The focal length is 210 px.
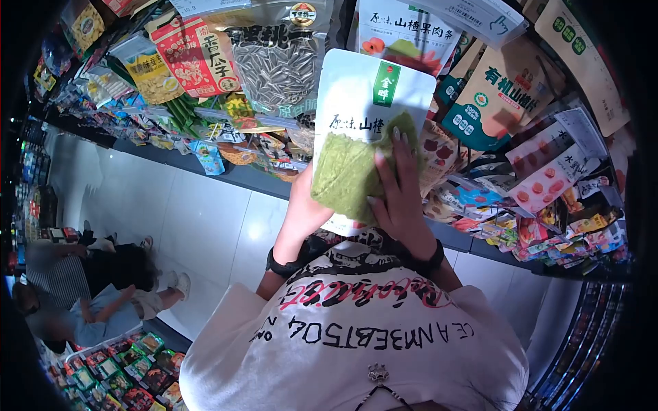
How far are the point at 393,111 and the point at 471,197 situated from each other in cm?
49.3

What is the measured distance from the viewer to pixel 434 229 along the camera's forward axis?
1.067 metres

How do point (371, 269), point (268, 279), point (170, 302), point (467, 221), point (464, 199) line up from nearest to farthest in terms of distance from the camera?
point (371, 269)
point (268, 279)
point (464, 199)
point (467, 221)
point (170, 302)

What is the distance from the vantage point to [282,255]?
0.978ft

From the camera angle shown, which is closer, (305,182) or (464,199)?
(305,182)

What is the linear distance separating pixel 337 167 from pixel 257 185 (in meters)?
1.150

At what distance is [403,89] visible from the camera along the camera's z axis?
20.6 cm

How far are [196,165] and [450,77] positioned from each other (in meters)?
1.430

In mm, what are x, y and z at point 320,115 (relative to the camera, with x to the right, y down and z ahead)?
(1, -93, 207)

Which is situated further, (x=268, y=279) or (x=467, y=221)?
(x=467, y=221)

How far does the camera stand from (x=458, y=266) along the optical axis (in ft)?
4.360

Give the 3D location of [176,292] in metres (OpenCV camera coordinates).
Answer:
(-1.080, 0.663, 1.228)

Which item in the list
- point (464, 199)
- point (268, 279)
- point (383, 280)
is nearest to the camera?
point (383, 280)

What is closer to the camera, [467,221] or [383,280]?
[383,280]

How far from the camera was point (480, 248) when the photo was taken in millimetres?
1154

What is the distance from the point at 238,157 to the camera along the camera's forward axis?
0.862 metres

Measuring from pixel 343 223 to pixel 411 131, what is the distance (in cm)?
15.0

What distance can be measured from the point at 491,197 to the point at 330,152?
57.2 centimetres

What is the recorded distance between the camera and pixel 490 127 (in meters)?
0.252

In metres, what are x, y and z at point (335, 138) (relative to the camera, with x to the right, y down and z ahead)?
(0.016, -0.069, 0.213)

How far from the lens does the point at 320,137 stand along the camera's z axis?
220mm

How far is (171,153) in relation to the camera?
4.285 feet

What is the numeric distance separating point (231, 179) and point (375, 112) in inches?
48.65
